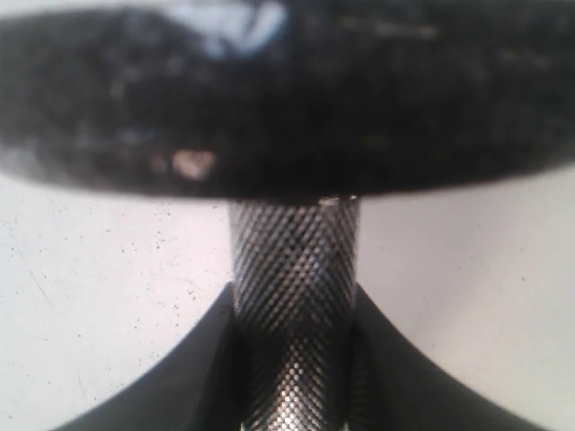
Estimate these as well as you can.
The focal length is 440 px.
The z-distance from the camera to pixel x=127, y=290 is 7 inches.
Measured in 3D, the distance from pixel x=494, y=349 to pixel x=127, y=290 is 6 inches.
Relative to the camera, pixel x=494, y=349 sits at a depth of 7 inches.
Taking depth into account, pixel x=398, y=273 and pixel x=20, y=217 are 6 inches apart.
